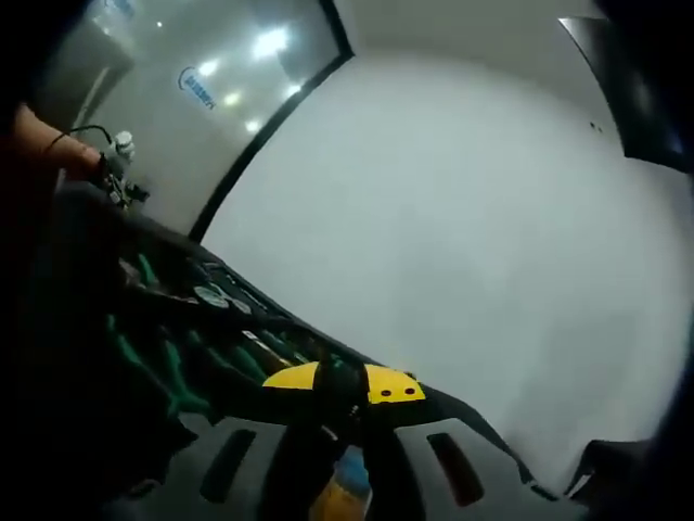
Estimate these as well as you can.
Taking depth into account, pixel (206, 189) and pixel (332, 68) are 1079 mm apart.
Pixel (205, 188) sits 878 mm from the camera.
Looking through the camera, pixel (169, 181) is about 700 mm away.
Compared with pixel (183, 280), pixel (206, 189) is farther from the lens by 627 mm.
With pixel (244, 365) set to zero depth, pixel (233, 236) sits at 701 mm.
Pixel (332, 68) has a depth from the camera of 1097 mm.
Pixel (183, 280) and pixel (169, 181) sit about 754 mm from each other.
